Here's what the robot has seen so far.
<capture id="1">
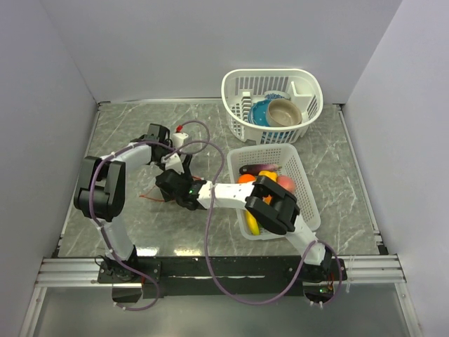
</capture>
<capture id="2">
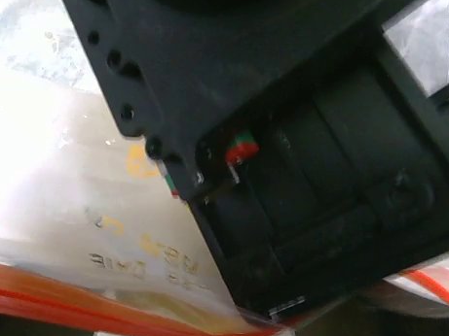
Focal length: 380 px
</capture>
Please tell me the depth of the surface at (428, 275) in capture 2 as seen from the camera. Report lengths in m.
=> 0.173
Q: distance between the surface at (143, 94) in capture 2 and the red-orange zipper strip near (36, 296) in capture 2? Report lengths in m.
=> 0.049
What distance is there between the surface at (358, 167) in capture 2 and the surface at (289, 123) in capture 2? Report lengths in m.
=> 0.015
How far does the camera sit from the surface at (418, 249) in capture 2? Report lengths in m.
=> 0.061
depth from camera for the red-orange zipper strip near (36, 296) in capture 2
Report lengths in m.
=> 0.080
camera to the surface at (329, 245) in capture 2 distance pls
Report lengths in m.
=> 0.069
